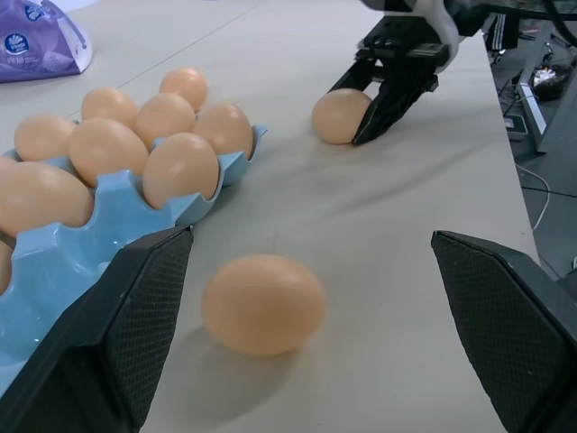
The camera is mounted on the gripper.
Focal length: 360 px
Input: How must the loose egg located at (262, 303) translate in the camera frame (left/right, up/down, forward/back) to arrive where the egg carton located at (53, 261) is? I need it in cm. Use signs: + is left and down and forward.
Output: (9.3, -1.4, 1.9)
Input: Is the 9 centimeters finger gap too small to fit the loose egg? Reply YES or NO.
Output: NO
